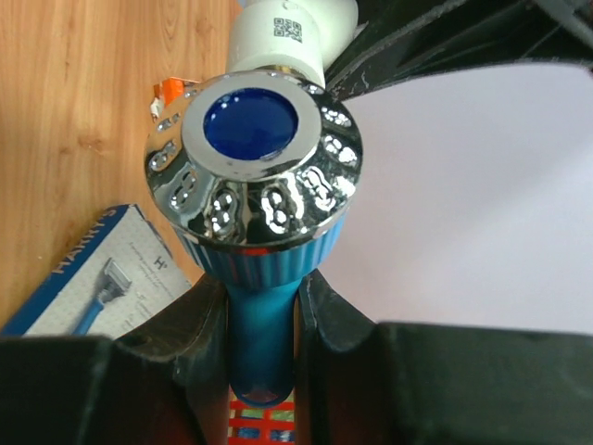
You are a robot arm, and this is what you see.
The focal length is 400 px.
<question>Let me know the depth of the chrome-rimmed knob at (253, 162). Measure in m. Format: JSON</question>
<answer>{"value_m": 0.071}</answer>
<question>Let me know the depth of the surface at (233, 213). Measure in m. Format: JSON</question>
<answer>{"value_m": 0.068}</answer>
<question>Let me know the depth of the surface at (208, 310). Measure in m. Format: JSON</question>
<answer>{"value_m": 0.093}</answer>
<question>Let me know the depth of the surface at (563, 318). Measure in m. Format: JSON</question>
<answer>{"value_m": 0.566}</answer>
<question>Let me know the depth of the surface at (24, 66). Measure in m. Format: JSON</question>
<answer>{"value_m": 0.282}</answer>
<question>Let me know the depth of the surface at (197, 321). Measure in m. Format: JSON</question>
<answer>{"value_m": 0.085}</answer>
